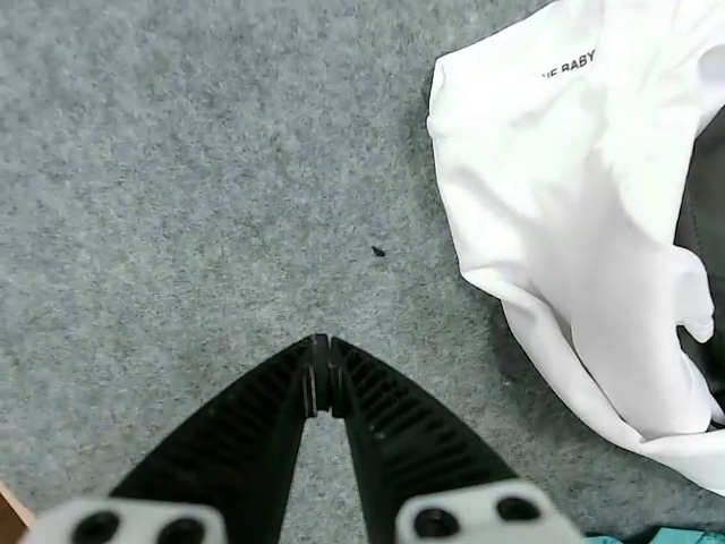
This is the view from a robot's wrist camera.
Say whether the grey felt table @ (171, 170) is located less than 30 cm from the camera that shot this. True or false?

true

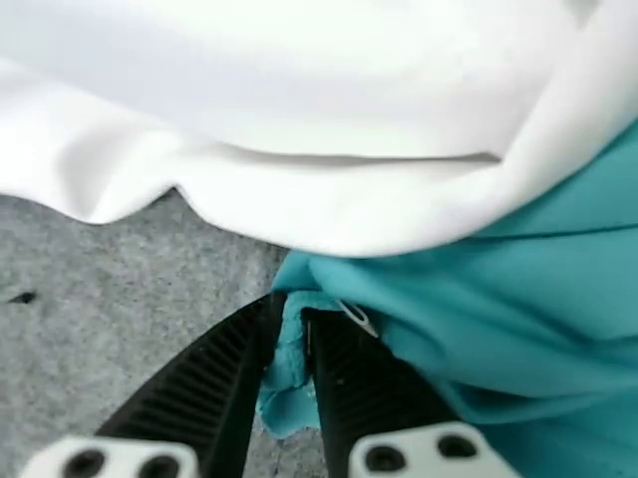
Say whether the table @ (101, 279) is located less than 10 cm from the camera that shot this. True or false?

false

